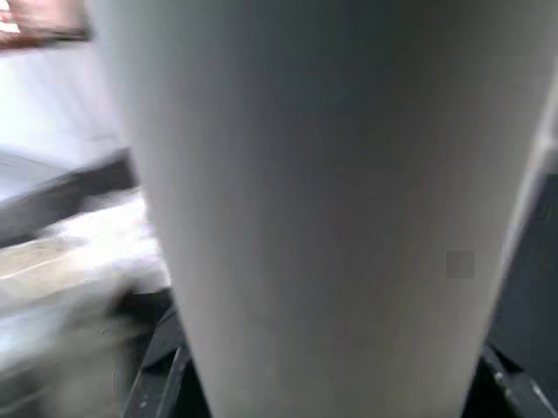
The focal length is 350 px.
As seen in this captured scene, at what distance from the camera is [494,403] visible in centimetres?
6.1

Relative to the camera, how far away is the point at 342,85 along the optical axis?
0.119ft

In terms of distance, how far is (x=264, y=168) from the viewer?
40 millimetres

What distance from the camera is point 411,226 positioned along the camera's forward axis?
4.3 cm

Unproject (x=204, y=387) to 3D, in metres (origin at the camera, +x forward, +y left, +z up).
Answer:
(0.063, 0.014, -0.033)

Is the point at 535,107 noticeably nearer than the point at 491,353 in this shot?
Yes

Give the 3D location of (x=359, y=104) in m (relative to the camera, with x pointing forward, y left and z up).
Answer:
(0.037, -0.008, 0.010)

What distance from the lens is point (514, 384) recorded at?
0.061 metres

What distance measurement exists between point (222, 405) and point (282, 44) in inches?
2.28

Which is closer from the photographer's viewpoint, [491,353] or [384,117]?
[384,117]

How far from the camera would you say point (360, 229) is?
42 mm

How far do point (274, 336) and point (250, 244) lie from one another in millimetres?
16

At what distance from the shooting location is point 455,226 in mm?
45

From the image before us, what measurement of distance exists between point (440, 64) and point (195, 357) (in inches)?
2.25

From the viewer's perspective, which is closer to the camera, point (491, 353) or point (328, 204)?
point (328, 204)

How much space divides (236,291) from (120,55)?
33 mm

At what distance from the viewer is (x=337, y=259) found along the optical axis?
0.044 meters

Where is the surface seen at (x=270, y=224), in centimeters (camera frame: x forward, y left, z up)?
(4.3, 0.1, -0.3)

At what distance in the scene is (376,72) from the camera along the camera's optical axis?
0.118 ft

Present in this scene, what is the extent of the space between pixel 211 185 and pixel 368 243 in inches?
0.80

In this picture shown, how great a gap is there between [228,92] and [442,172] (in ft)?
0.084
